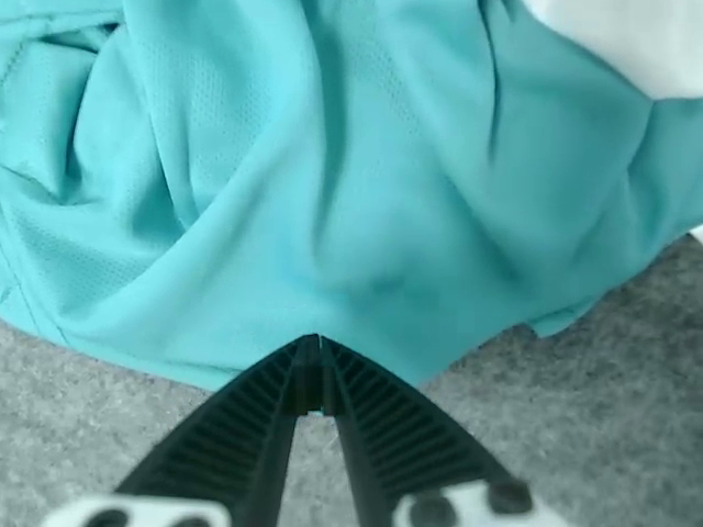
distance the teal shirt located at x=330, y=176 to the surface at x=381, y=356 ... 0.050 m
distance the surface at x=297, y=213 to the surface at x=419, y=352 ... 0.050 m
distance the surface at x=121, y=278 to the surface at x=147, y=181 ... 0.028 m
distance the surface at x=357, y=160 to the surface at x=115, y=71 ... 0.064 m
